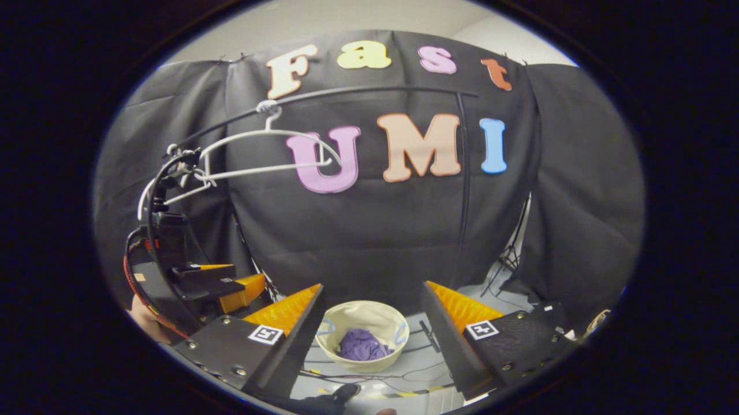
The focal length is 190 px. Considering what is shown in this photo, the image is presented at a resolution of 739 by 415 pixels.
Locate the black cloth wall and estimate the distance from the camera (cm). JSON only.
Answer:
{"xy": [374, 242], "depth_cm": 81.7}

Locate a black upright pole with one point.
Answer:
(463,184)

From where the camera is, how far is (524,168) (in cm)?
71.1

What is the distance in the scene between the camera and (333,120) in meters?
0.646

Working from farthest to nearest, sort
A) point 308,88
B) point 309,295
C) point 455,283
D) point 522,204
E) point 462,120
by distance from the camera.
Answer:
point 455,283
point 522,204
point 308,88
point 462,120
point 309,295

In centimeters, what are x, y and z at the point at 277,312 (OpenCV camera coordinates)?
(-6.1, 7.5, 9.2)

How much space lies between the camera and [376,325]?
72.9 centimetres

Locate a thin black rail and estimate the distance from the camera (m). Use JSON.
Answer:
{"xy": [369, 89], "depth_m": 0.314}

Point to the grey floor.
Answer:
(427, 360)

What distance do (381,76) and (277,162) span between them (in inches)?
23.98

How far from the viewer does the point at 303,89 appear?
58.8 centimetres

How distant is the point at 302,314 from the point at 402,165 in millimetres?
692

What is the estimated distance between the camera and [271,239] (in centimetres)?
75.1

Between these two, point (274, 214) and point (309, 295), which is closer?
point (309, 295)

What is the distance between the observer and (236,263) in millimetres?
665

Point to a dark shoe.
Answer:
(340, 393)

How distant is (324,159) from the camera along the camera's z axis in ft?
2.292

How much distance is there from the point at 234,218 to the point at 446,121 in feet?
3.514

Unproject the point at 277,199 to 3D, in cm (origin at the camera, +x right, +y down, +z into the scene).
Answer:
(-39.8, -6.1, 72.0)

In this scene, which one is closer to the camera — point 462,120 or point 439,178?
point 462,120

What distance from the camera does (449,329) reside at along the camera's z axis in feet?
0.245

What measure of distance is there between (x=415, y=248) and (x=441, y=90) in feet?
2.415
